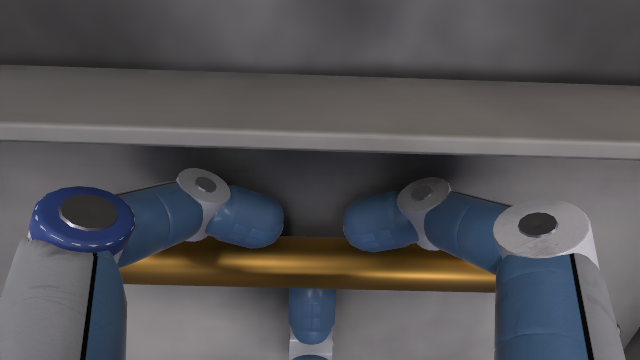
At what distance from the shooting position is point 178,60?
0.101 m

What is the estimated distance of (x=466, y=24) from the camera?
0.315ft

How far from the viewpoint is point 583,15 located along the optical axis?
9.5 cm

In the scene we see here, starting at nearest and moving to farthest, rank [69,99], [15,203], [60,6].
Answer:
[69,99] < [60,6] < [15,203]

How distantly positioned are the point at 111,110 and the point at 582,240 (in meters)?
0.093

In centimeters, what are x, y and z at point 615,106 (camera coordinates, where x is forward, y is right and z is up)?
(8.1, 7.0, 1.8)

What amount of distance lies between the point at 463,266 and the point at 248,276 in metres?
0.072

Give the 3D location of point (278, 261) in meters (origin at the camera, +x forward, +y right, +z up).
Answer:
(0.113, -0.014, -0.027)

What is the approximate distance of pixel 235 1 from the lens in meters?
0.093

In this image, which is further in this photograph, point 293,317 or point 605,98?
point 293,317

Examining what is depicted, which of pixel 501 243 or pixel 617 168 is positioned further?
pixel 617 168

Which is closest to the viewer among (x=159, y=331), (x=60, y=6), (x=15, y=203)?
(x=60, y=6)

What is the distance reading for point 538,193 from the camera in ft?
0.387

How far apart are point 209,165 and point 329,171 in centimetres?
4.0

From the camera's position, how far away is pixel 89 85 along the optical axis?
0.269 ft

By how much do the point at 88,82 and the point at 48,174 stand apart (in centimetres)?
5.0

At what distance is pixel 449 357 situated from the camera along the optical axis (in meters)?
0.161

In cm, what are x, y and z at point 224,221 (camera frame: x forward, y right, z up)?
(10.1, -2.9, -1.2)

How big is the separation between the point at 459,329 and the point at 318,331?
0.069m

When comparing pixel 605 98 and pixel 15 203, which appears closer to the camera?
pixel 605 98

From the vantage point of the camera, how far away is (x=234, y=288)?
139 mm

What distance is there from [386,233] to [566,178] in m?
0.067

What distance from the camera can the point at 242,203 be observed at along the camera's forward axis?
0.341ft
